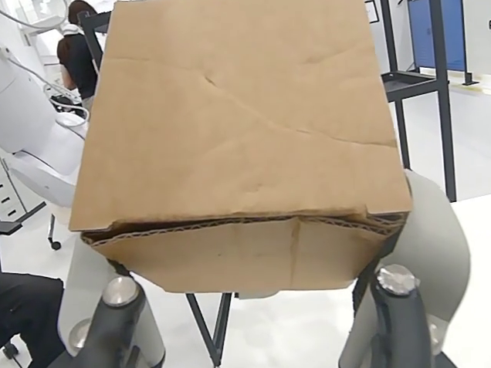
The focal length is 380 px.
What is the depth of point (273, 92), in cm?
9.5
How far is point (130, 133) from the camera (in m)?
0.092
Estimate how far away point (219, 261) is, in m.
0.104
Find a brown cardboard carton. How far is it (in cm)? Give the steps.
Location: (243, 159)
Opposite edges: (84, 151), (394, 133)
Apparent size = √((394 - 84)² + (151 - 133)²) = 311 px
True size ≈ 7.6 cm
Distance from the camera = focal length · true size / apparent size = 380 · 7.6 / 311 = 9.3 cm
